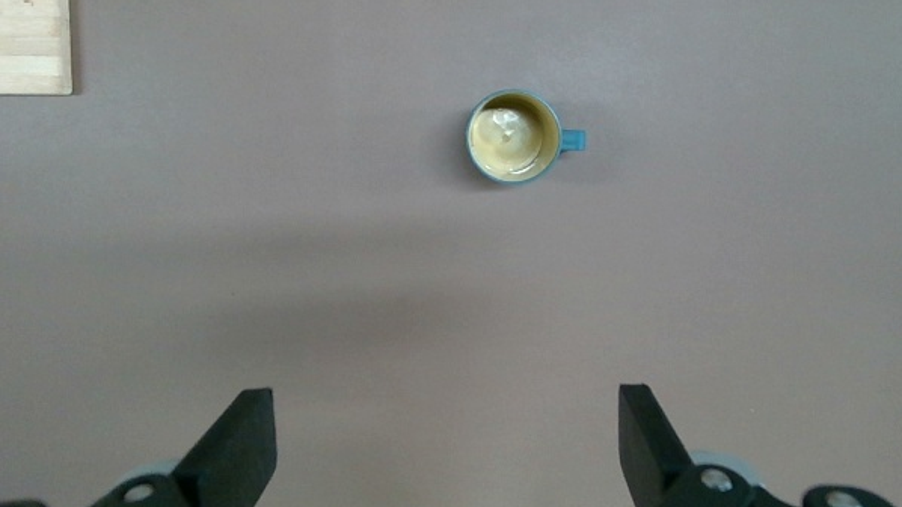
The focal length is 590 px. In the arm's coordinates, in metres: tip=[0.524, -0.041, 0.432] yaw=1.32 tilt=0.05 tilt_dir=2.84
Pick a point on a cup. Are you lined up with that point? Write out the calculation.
Cup: pixel (518, 139)
Where the gripper would land: (470, 214)
Offset right in the image ≈ 0.049 m
Offset up in the image ≈ 0.076 m
Image right, in the arm's axes = (cos(yaw), sin(yaw)) = (cos(1.32), sin(1.32)) = (0.248, 0.969)
Image up, in the arm's axes = (-sin(yaw), cos(yaw)) = (-0.969, 0.248)
Move = offset right * image right + offset up * image up = 0.049 * (0.248, 0.969) + 0.076 * (-0.969, 0.248) = (-0.061, 0.066) m
Target = tip + move = (0.524, -0.041) + (-0.061, 0.066) = (0.463, 0.025) m
Distance to move = sqrt((-0.061)^2 + 0.066^2) = 0.090 m
Lined up (within 0.02 m)? 0.090 >= 0.02, so no
